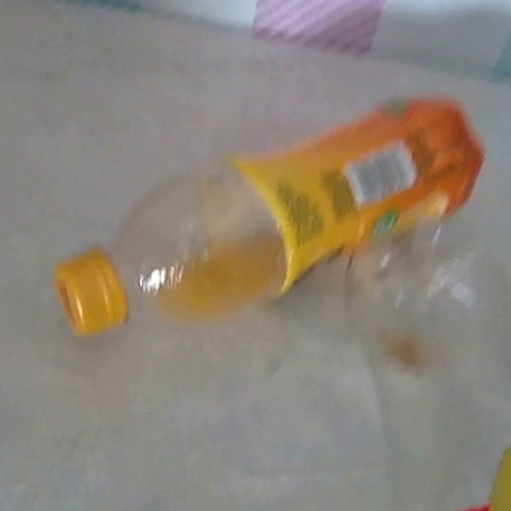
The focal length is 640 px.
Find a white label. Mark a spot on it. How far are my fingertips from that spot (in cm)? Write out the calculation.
Where the fingertips would meet: at (175, 483), depth: about 9.3 cm
White label: at (384, 173), depth: about 27.0 cm
Ahead = object depth - fingertip depth = 27.0 - 9.3 = 17.7 cm
Right of the fingertips: about 9.1 cm
Down from the fingertips: about -6.5 cm
Distance = sqrt(ahead^2 + right^2 + down^2) = sqrt(17.7^2 + 9.1^2 + (-6.5)^2) = 20.9 cm
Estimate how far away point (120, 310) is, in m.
0.235
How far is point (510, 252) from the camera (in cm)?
32.1
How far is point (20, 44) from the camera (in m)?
0.431
